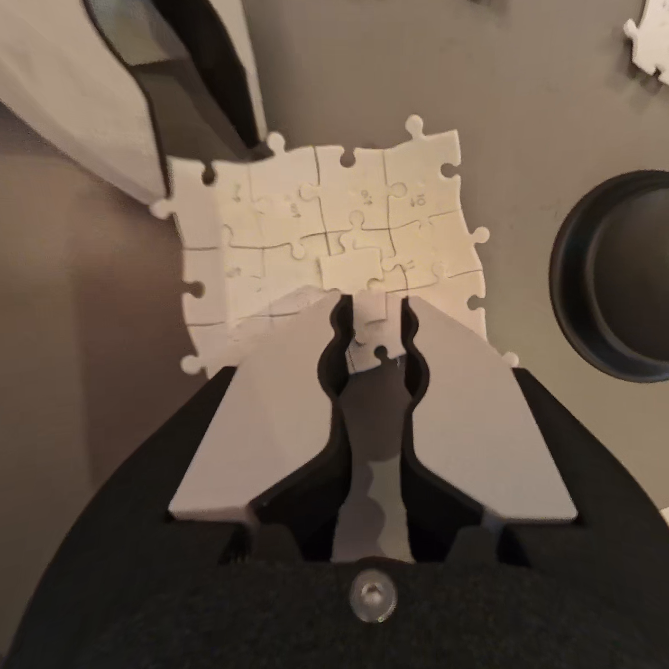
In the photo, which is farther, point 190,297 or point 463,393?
point 190,297

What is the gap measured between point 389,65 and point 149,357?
149 millimetres

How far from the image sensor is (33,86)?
8.0 cm

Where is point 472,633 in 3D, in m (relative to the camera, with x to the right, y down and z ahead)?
(0.017, 0.036, 0.044)

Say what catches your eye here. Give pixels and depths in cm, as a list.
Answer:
- half-built puzzle shell (277, 215): 14.0 cm

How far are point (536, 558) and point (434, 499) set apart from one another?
0.060 feet

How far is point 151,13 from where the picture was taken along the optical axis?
0.13 metres

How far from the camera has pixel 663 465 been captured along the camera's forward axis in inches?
6.18

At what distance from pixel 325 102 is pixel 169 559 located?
156 millimetres

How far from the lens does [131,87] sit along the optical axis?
0.292ft

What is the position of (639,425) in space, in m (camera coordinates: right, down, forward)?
(0.138, 0.041, 0.156)

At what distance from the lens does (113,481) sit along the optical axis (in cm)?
7.2

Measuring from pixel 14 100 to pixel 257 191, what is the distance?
6.6 cm

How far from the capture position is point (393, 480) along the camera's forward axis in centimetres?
15.9

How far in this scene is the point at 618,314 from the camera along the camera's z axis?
0.14m

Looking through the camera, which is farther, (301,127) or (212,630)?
(301,127)

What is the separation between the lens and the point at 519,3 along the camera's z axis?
0.15 metres

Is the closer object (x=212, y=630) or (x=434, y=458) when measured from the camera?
(x=212, y=630)
